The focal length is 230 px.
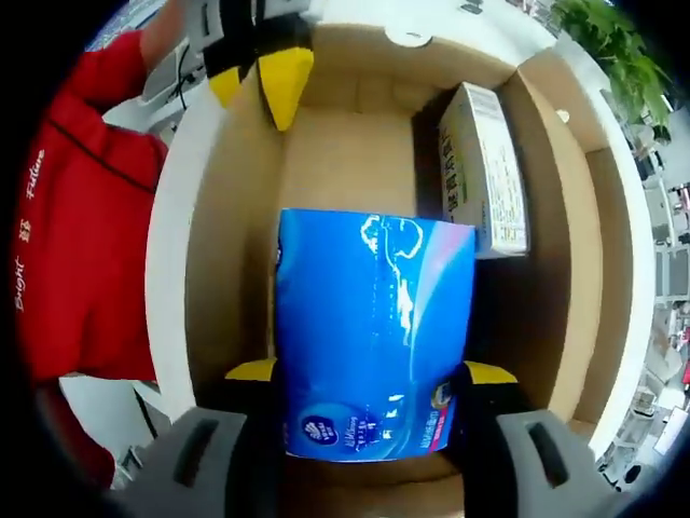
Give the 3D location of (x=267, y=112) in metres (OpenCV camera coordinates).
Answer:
(-0.053, -0.083, 0.097)

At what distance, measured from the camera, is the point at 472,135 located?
0.105 metres

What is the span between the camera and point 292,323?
9.2 centimetres

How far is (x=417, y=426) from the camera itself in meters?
0.092

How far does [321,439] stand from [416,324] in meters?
0.076

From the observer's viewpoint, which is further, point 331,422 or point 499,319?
point 499,319

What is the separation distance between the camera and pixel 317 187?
0.505 ft

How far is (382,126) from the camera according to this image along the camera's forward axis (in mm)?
163

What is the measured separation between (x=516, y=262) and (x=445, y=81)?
5.09 inches

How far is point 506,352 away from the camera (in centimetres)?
10.9

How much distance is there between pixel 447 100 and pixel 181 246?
0.801ft

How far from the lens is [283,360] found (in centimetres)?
9.2

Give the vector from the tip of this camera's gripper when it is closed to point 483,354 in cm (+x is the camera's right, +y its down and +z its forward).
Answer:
(7.1, 0.7, 0.2)

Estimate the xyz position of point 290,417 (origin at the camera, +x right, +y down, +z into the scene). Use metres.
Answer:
(-0.035, 0.075, 0.088)

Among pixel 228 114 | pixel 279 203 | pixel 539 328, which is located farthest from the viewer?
pixel 279 203

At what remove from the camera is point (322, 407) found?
0.292 ft

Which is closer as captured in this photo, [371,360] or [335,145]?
[371,360]

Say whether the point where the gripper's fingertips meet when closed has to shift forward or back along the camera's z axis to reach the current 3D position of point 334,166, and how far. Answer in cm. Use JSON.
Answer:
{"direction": "forward", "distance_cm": 2.9}

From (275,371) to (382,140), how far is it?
172 mm

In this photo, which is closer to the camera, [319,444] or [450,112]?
[319,444]

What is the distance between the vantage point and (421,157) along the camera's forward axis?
16.4 centimetres

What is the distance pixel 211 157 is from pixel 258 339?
10.3 cm

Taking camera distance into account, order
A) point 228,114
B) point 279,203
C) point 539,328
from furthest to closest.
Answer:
point 279,203 → point 539,328 → point 228,114

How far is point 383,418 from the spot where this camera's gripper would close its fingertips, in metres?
0.042

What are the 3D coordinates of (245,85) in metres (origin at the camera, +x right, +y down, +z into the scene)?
(-0.053, -0.080, 0.068)

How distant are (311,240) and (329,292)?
23 mm

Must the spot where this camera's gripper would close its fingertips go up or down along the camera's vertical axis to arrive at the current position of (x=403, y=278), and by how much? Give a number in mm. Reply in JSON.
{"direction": "up", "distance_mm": 49}
